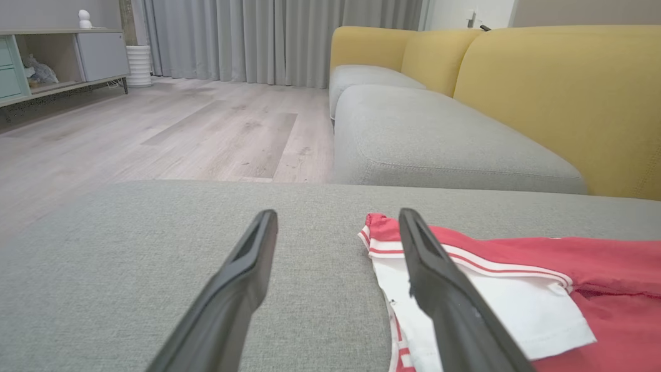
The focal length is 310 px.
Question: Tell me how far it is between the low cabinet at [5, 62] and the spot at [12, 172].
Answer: 0.81m.

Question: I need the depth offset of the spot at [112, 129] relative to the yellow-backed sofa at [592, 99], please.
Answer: 1.04m.

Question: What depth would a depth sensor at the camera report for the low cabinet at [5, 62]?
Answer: 1.54m.

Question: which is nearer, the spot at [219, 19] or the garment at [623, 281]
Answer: The garment at [623, 281].

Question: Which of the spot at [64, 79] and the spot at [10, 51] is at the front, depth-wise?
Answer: The spot at [10, 51].

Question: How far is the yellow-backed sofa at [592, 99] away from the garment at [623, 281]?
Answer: 0.72m.

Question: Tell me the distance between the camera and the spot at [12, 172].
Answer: 1.19m.

